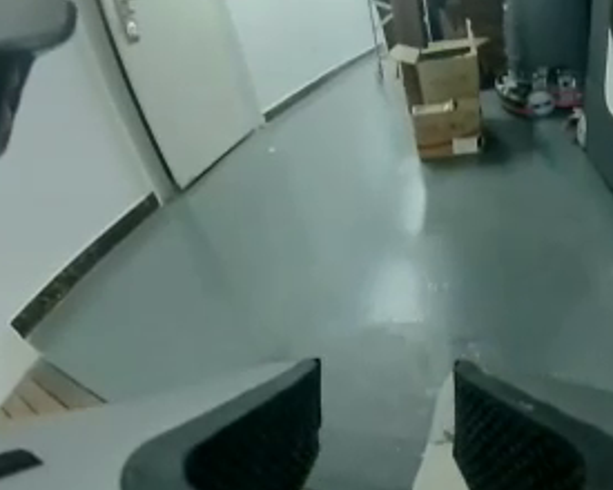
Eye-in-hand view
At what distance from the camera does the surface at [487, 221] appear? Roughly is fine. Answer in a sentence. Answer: The surface at [487, 221] appears at a camera distance of 92 centimetres.
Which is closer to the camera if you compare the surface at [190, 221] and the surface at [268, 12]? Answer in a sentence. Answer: Looking at the surface at [190, 221] and the surface at [268, 12], what sits nearer the lens is the surface at [190, 221].
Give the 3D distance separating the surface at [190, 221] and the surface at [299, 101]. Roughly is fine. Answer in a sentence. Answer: Taking depth into account, the surface at [190, 221] and the surface at [299, 101] are 187 centimetres apart.
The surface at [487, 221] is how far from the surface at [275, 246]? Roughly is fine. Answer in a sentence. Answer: The direct distance between the surface at [275, 246] and the surface at [487, 221] works out to 72 centimetres.
